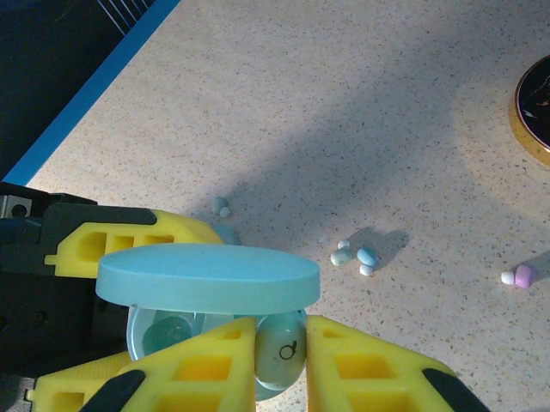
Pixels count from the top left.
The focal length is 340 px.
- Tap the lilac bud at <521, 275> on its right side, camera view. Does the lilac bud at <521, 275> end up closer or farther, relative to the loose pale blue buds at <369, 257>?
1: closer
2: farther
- 1
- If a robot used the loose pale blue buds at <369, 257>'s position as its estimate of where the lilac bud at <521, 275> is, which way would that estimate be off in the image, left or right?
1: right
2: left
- 2
